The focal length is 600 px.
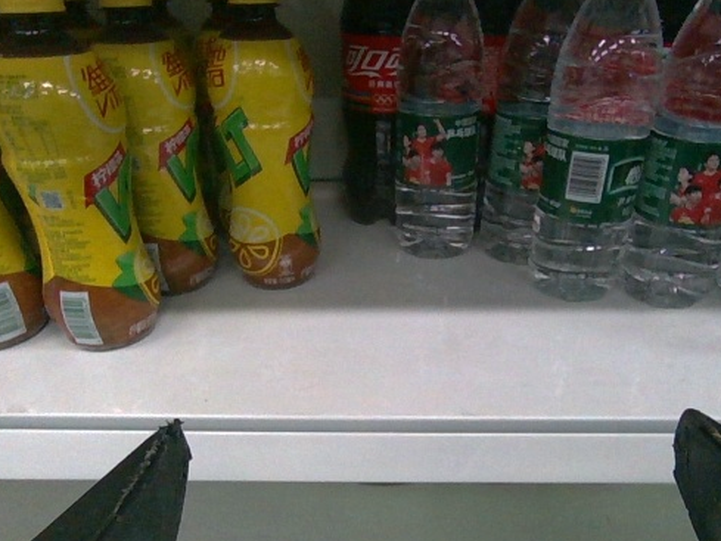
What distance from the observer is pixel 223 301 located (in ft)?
1.383

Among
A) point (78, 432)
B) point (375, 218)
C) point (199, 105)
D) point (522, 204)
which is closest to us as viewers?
point (78, 432)

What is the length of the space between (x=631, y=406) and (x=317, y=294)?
0.722ft

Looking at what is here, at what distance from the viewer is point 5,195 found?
1.148ft

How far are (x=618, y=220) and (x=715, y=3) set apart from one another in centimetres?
13.0

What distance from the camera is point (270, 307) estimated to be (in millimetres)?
413

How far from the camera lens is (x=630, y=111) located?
1.177 ft

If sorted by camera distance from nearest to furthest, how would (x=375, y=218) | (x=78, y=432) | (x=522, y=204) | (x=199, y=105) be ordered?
(x=78, y=432) < (x=199, y=105) < (x=522, y=204) < (x=375, y=218)

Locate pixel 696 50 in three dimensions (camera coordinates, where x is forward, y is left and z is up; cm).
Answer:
(34.5, -19.3, 12.6)

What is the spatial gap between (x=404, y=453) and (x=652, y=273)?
22.1 cm

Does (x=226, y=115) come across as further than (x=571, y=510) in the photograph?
No

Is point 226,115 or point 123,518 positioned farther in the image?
point 226,115

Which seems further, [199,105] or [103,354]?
[199,105]

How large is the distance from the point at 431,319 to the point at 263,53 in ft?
0.640

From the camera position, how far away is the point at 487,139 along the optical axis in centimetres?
46.0

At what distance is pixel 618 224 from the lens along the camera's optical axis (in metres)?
0.388

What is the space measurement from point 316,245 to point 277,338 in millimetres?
87

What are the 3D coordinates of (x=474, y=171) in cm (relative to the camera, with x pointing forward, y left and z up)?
(45.8, -8.6, 7.5)

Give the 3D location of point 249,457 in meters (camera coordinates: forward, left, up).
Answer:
(0.307, 0.058, -0.099)

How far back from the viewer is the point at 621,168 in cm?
36.9

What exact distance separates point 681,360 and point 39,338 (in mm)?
399

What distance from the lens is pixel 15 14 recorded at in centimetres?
29.5

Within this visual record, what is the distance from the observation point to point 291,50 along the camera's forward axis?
0.370 meters
